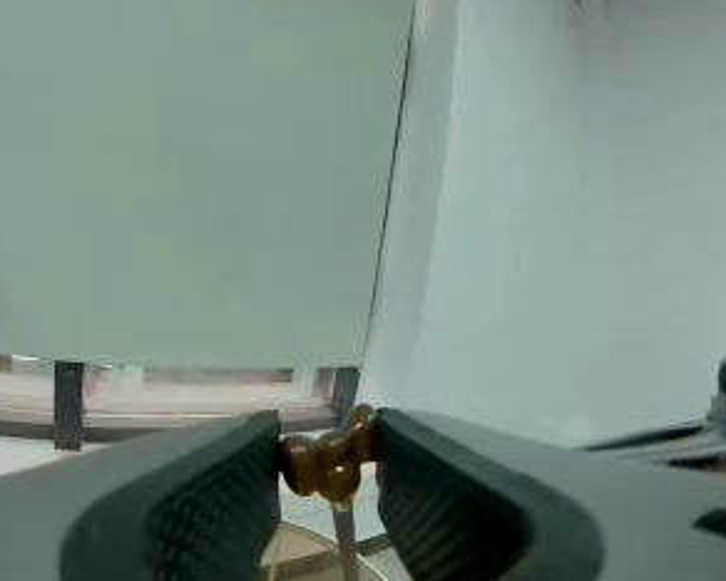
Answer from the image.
Input: Is point column 115, row 400 less than 0.7 metres out from the lens? True or false?
Output: False.
Input: Tell me the distance from the camera to the point located at column 331, row 468. Roughly is fine.
Output: The depth is 0.11 metres.
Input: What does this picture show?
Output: Two dark gripper fingers hold a small, glossy brown object with a thin stem below it, in front of a pale green blind and a white wall.
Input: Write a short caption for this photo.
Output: A gripper holds a shiny brown object near a window with its blind pulled down.
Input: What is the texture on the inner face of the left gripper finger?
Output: A fine, bumpy grid
